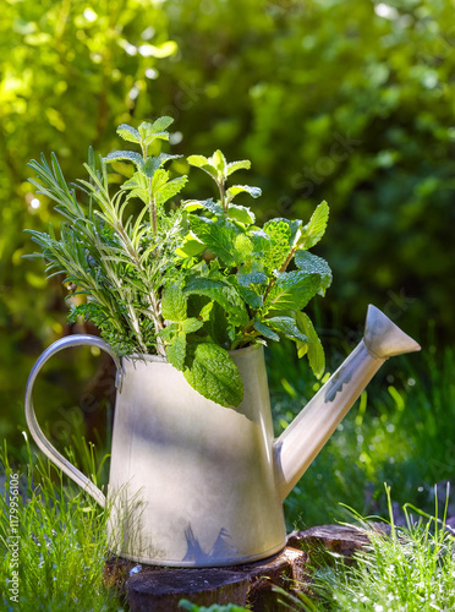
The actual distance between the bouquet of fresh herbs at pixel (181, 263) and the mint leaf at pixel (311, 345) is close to 113 mm.
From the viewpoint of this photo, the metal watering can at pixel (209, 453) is 858 mm away.
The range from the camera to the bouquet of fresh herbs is 891 mm.
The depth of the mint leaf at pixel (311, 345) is 899 mm.
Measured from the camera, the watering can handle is 889 mm away.
